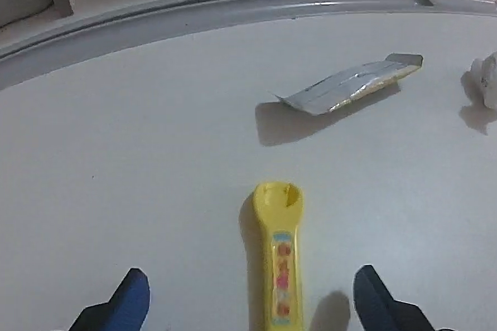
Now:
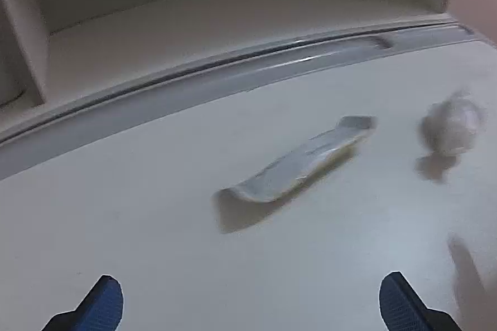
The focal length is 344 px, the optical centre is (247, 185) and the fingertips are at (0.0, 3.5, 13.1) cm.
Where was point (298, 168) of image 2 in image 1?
[345, 90]
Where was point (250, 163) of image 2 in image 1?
[294, 83]
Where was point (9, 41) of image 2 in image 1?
out of view
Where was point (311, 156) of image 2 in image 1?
[358, 80]
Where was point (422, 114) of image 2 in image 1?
[464, 68]
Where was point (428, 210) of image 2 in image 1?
[472, 157]
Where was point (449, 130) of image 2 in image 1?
[496, 80]
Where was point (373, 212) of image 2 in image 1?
[419, 149]
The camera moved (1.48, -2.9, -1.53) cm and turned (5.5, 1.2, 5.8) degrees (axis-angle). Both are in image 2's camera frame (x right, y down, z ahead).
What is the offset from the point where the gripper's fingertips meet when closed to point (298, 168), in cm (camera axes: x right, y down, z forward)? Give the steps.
In image 1: (345, 90)
Lens distortion: too large to triangulate
Depth ~ 19.2 cm
Right of the camera = (x - centre x) * depth / focal length = (298 - 247) * 19.2 / 344 = 2.8 cm
Down from the camera = (y - centre y) * depth / focal length = (168 - 185) * 19.2 / 344 = -0.9 cm
Offset = (right, down, depth) - fingertips = (2.8, -0.9, 19.2) - (0.0, 3.5, 13.1) = (2.8, -4.4, 6.1) cm
If I closed now, would that point be between the fingertips? no
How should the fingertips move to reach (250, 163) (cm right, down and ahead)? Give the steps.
In image 1: (294, 83)
Lens distortion: too large to triangulate
Depth ~ 20.8 cm
Right of the camera = (x - centre x) * depth / focal length = (250 - 247) * 20.8 / 344 = 0.2 cm
Down from the camera = (y - centre y) * depth / focal length = (163 - 185) * 20.8 / 344 = -1.3 cm
Offset = (right, down, depth) - fingertips = (0.2, -1.3, 20.8) - (0.0, 3.5, 13.1) = (0.2, -4.8, 7.7) cm
If I closed now, would that point be between the fingertips? no
